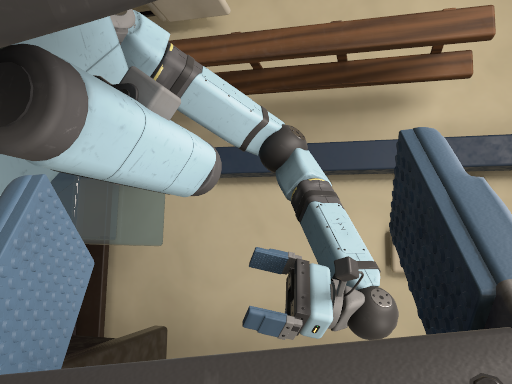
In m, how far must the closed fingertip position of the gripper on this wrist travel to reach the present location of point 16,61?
0.278

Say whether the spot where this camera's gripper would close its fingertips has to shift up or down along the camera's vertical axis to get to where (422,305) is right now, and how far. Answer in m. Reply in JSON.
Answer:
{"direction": "down", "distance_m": 0.025}

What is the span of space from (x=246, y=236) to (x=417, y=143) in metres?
2.069

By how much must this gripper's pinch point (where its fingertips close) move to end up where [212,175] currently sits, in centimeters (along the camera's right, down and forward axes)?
(-5.4, -2.7, 50.0)

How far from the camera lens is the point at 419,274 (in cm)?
11.0

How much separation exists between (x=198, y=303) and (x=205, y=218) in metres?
0.416

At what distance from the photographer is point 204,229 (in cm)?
222.4

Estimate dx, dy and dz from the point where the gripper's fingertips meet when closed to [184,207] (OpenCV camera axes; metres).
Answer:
(-0.355, 0.075, 2.136)

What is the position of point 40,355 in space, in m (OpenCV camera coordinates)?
(-0.053, 0.040, 0.110)

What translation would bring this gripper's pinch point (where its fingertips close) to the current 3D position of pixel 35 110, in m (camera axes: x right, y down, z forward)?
(-0.150, -0.062, 0.189)

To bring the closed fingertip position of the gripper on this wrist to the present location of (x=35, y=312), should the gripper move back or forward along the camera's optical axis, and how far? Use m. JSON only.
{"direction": "back", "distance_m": 0.022}

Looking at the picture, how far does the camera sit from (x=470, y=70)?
1.666 metres

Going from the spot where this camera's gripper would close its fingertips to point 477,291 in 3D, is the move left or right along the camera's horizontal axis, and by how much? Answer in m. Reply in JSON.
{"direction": "right", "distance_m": 0.046}

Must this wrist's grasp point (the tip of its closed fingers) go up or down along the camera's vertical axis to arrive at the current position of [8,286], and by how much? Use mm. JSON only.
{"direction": "down", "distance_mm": 18}

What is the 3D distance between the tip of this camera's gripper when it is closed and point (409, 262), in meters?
0.052

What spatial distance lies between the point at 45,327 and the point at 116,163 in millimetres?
331

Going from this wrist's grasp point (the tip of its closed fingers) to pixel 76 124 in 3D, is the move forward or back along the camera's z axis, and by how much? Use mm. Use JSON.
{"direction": "forward", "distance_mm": 211}

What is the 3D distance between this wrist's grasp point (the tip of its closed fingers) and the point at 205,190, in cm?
52.0

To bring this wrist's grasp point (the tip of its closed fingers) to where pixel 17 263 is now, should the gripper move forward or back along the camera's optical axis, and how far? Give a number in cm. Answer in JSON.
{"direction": "back", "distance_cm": 2.8}

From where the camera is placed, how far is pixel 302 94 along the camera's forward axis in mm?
2185
